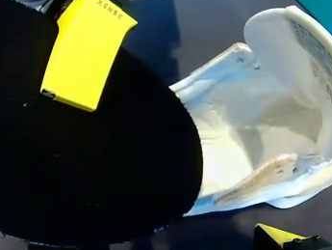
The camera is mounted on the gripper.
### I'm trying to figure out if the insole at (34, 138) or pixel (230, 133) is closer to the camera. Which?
The insole at (34, 138)

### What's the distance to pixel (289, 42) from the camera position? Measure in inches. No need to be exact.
3 inches

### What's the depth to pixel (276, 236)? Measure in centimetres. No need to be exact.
7 centimetres

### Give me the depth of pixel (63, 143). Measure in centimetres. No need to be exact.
6 centimetres

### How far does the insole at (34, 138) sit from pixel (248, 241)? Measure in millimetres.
196 millimetres

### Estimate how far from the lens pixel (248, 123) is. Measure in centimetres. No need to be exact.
17 centimetres

